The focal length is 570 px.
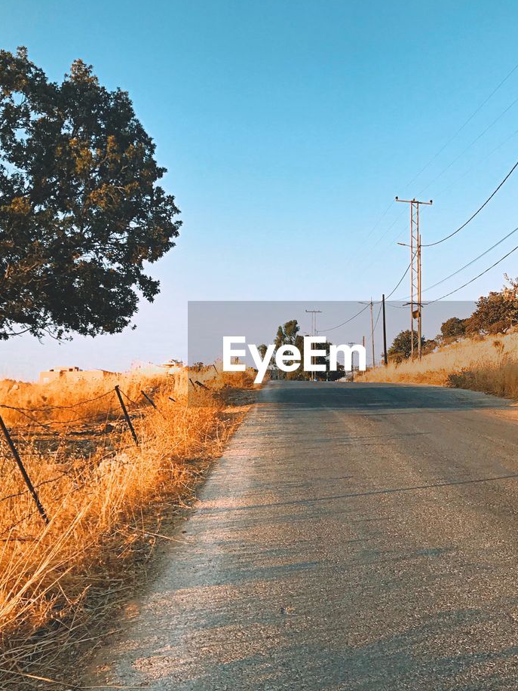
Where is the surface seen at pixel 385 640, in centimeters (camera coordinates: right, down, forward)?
(64, 150, 284)

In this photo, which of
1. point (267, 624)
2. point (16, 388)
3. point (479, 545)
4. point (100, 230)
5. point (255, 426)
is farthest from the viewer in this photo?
point (16, 388)

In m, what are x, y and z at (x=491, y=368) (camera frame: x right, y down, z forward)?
(8.72, 0.88, 21.01)

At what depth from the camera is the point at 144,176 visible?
563 inches

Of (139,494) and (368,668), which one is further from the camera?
(139,494)

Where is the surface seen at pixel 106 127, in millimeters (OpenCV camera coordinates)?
(-3883, -5568, 15093)

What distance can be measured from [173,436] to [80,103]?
32.7 ft

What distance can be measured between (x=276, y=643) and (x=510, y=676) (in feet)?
3.67

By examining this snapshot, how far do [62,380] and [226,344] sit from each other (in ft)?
23.0

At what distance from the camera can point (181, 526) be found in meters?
5.10

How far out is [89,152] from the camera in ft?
44.8

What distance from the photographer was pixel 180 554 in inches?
172

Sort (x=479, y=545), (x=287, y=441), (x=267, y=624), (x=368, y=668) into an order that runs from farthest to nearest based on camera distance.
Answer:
(x=287, y=441), (x=479, y=545), (x=267, y=624), (x=368, y=668)

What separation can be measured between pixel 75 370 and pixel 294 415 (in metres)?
15.9

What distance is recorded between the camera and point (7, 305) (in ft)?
43.1

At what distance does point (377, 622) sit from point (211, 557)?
5.05 feet

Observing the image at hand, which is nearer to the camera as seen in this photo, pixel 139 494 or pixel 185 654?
pixel 185 654

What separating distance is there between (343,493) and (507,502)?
5.20 feet

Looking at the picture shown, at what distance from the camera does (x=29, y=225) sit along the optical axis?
12.3 m

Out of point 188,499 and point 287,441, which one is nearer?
point 188,499

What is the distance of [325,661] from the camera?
2697mm

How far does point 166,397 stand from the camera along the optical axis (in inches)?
595

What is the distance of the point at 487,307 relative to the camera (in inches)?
1718
